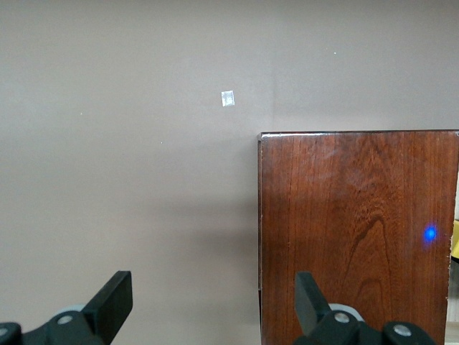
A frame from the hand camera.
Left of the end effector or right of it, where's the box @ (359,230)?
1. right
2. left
1
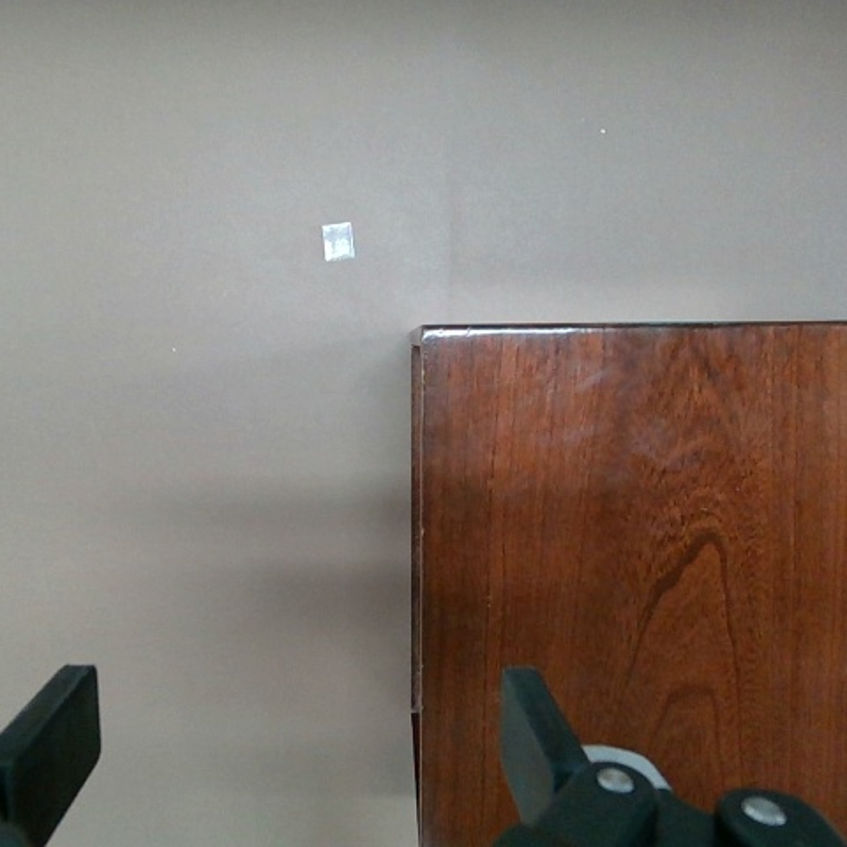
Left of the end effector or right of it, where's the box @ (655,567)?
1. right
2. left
1
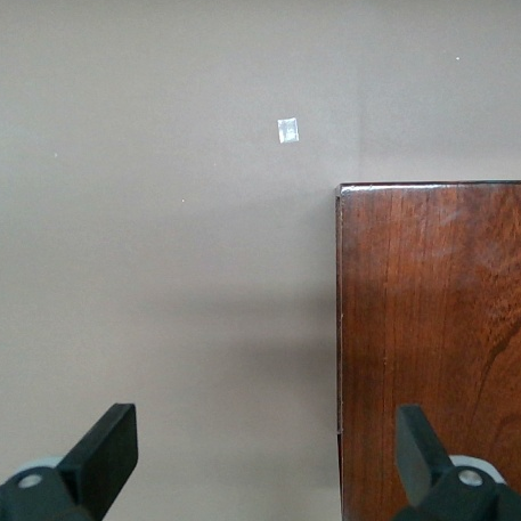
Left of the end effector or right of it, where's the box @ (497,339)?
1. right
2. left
1
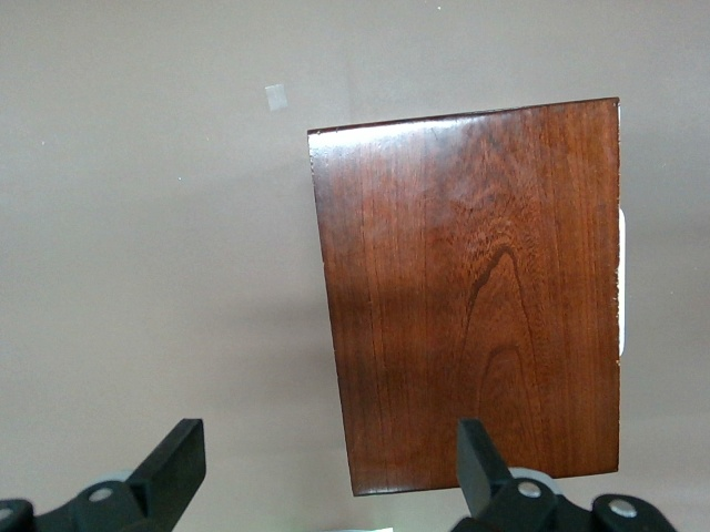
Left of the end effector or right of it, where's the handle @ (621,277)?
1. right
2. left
1
